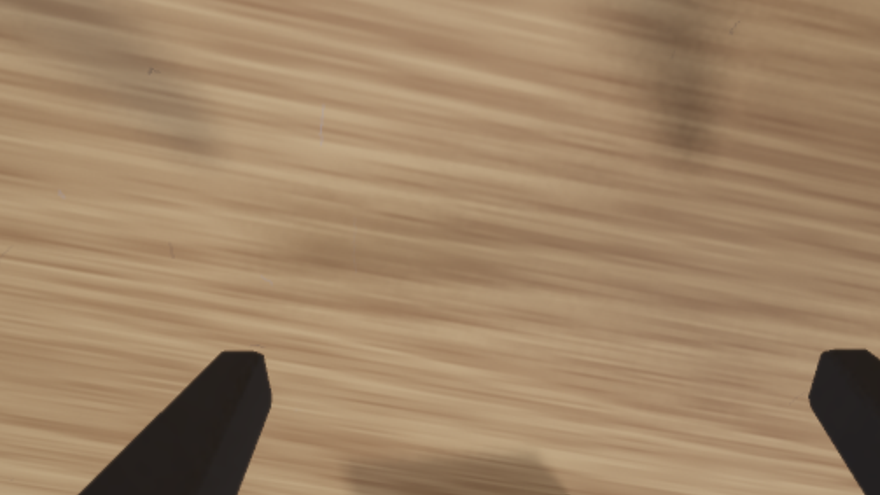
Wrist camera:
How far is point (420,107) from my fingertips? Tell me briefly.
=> Looks like 5.8 centimetres.
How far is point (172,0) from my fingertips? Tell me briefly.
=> Looks like 9.8 centimetres.
